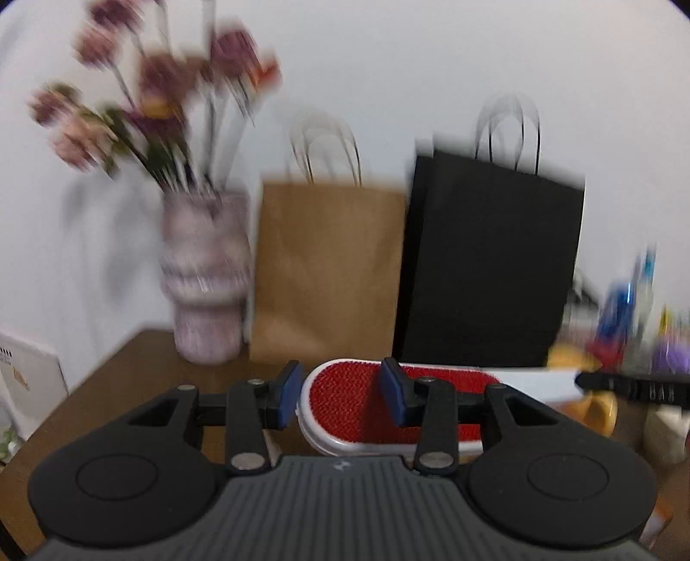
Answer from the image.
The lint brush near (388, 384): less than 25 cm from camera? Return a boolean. true
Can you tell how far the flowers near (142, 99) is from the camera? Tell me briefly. Roughly 23.0 cm from the viewpoint.
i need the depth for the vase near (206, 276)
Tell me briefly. It's 38.1 cm away.
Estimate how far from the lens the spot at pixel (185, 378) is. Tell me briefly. Estimated at 38.4 cm.
